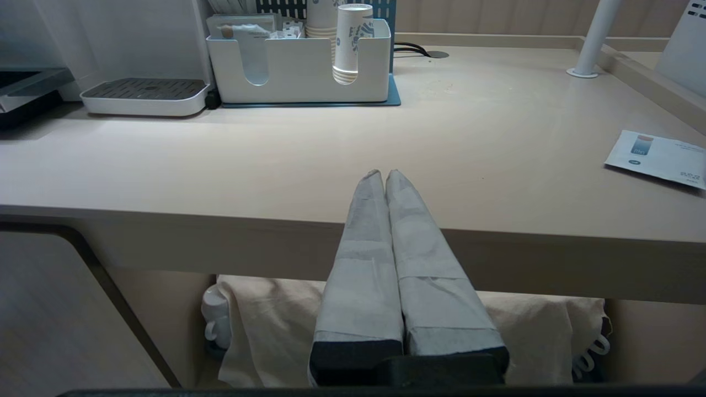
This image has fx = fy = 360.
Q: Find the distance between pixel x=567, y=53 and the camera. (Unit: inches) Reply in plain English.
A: The photo places pixel x=567, y=53 at a depth of 32.2 inches.
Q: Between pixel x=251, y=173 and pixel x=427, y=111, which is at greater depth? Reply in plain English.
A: Out of pixel x=251, y=173 and pixel x=427, y=111, the one further from the camera is pixel x=427, y=111.
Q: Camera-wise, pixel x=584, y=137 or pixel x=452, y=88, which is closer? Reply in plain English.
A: From the camera's viewpoint, the closer of pixel x=584, y=137 and pixel x=452, y=88 is pixel x=584, y=137.
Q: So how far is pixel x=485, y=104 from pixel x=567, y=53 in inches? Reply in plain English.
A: The actual distance between pixel x=485, y=104 and pixel x=567, y=53 is close to 16.0 inches.
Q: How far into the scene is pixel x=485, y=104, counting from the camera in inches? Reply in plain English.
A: The scene depth at pixel x=485, y=104 is 23.1 inches.
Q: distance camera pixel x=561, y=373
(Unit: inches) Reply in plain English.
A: From where the picture was taken, pixel x=561, y=373 is about 24.4 inches away.
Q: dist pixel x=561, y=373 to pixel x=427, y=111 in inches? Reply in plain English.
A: The real-world distance between pixel x=561, y=373 and pixel x=427, y=111 is approximately 20.0 inches.
